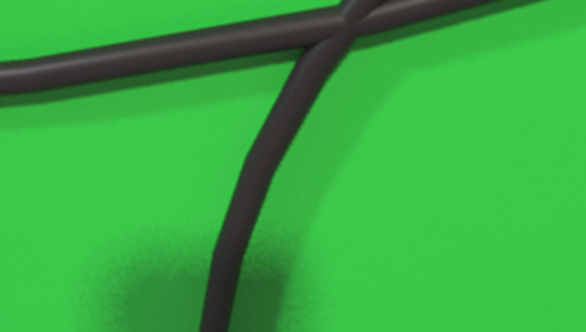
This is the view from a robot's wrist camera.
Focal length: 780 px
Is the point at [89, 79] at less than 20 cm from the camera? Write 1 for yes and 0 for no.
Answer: 1
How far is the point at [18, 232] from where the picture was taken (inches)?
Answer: 5.5
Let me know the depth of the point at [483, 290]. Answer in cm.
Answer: 14.0
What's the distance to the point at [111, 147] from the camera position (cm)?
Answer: 13.0
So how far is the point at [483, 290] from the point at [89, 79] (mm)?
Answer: 76
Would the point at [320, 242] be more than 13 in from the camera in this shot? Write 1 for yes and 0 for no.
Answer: 0
